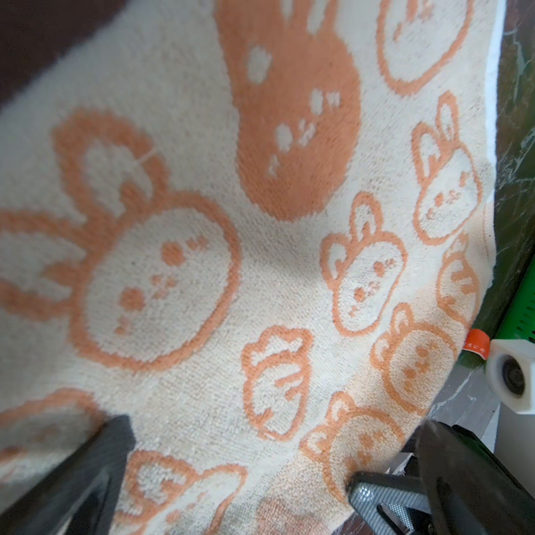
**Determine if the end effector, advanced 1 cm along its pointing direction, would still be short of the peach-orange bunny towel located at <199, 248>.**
Yes.

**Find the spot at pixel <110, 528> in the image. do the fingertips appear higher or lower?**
The fingertips are higher in the image.

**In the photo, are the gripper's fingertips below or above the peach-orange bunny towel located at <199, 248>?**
The gripper's fingertips appear below the peach-orange bunny towel located at <199, 248> in the photo.

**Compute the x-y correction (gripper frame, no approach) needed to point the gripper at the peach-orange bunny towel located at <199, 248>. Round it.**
Shift 2 cm to the left and 5 cm up.

